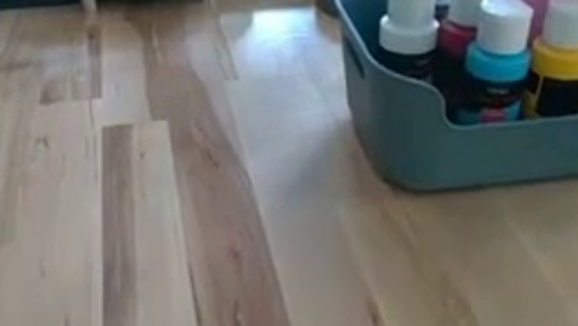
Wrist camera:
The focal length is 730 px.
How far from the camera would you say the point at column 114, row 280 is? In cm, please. 36.6 centimetres
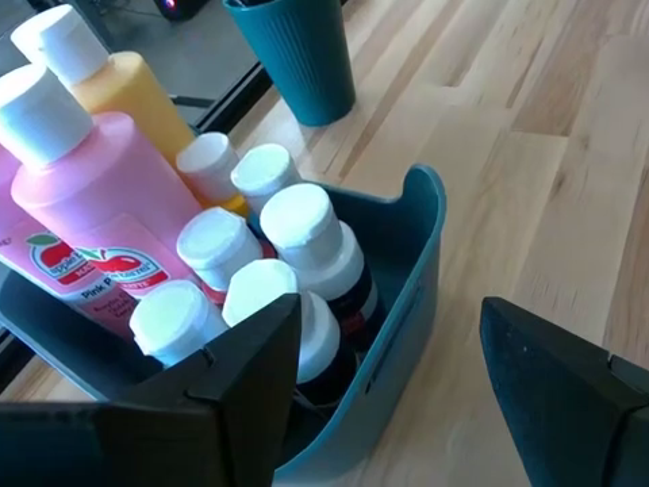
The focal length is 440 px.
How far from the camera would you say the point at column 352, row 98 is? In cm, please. 36.4 centimetres
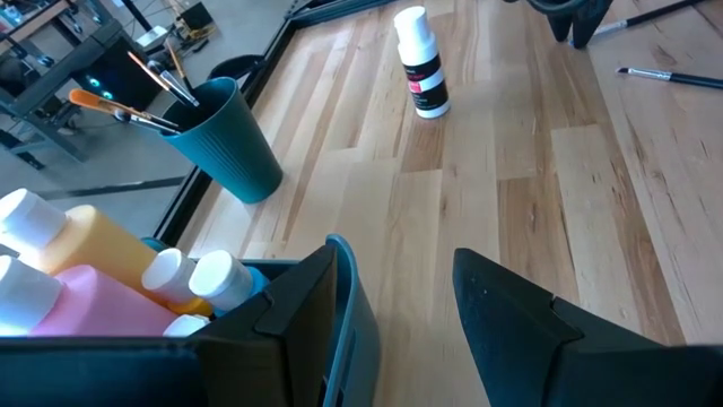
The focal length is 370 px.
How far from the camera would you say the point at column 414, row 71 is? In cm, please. 32.7 centimetres
